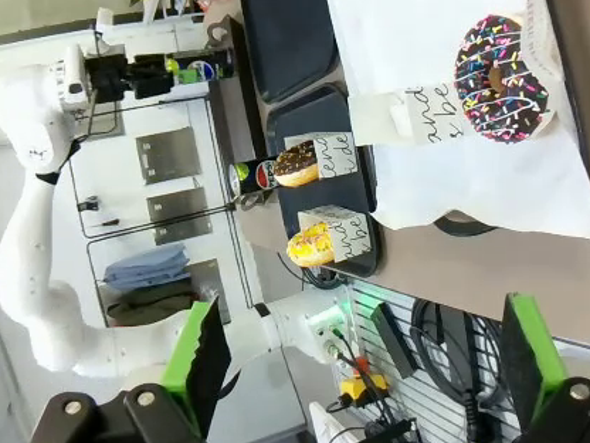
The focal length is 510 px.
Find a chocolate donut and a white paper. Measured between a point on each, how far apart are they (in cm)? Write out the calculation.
Chocolate donut: at (507, 108), depth ≈ 34.5 cm
White paper: at (349, 226), depth ≈ 64.7 cm
Gap in the image plane ≈ 16.0 cm
Depth gap = 64.7 − 34.5 = 30.2 cm
Straight-line distance = √(gap in the image plane² + depth gap²) = √(16.0² + 30.2²) = 34.2 cm
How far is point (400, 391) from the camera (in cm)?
99.3
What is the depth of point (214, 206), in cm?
391.2
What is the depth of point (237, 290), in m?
4.048
